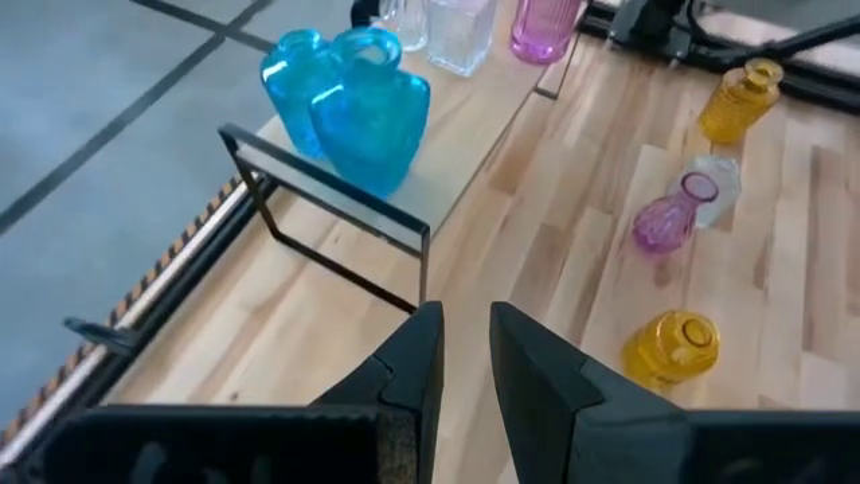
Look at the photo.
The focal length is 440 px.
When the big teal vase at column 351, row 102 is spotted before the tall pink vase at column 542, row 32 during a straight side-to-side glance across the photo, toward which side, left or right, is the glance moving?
right
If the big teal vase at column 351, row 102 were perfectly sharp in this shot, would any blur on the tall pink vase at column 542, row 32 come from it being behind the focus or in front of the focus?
behind the focus
